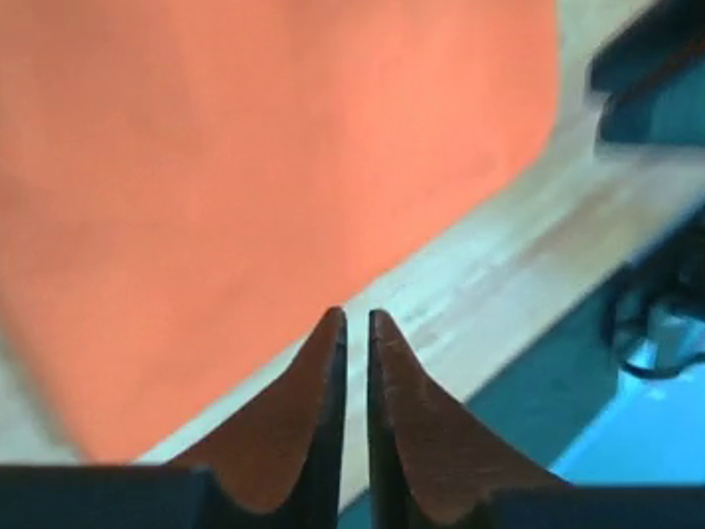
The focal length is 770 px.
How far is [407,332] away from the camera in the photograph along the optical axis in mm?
346

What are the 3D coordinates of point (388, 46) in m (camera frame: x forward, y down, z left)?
(0.269, -0.077, -0.013)

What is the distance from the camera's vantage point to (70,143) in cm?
20.1

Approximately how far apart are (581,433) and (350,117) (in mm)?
349

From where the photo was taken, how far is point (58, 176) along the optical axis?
202 mm

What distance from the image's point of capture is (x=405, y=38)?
275 mm

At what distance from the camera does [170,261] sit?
0.239 meters

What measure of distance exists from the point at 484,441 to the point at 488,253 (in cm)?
28.7

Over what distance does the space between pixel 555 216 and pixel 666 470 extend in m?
0.442

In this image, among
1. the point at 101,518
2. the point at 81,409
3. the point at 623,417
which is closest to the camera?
the point at 101,518

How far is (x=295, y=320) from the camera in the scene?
0.289 metres

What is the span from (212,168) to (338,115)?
0.173 feet

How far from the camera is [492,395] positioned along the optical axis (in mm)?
422

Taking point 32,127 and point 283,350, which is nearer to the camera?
point 32,127

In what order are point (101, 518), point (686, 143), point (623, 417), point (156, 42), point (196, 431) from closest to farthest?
point (101, 518)
point (686, 143)
point (156, 42)
point (196, 431)
point (623, 417)

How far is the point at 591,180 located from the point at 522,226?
0.063 meters

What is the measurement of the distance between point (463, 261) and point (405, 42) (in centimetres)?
11.7

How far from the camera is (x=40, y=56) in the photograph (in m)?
0.187

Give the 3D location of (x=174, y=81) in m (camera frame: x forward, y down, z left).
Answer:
(0.216, -0.052, 0.050)

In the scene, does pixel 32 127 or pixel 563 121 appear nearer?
pixel 32 127

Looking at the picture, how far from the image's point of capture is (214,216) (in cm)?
24.4

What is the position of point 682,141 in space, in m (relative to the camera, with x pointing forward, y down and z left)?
(0.180, -0.029, -0.078)
